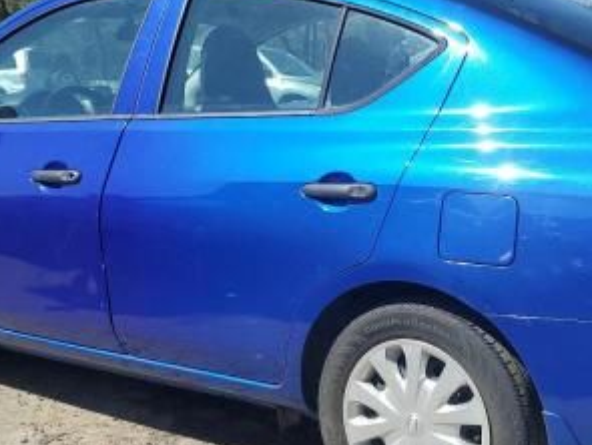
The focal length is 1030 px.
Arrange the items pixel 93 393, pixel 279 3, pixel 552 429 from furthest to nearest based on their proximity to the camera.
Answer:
pixel 93 393 → pixel 279 3 → pixel 552 429

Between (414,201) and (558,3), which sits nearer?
(414,201)

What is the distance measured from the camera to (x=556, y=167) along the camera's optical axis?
2.54 meters

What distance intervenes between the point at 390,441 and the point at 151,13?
1697 mm

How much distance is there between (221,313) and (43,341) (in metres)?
0.94

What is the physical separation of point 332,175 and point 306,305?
0.39 meters

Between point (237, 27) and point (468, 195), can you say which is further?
point (237, 27)

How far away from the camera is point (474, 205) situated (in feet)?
8.65

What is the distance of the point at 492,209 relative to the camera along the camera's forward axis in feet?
8.55

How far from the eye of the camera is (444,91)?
9.24 ft

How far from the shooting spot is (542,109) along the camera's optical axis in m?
2.64

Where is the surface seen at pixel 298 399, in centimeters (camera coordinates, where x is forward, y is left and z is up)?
(315, -1, -54)

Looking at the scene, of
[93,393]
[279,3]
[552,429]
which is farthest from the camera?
[93,393]

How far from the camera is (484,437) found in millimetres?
2711

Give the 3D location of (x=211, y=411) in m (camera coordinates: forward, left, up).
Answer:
(4.02, 0.33, -0.74)

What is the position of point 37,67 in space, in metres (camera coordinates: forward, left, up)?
(3.96, 0.96, 0.58)

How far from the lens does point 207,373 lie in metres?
3.34

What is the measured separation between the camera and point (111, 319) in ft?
11.5

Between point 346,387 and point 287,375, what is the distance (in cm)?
23

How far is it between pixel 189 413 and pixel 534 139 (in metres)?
1.98

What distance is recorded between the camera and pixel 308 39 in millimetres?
3205

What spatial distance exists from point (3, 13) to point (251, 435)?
80704mm

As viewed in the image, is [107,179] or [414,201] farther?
[107,179]
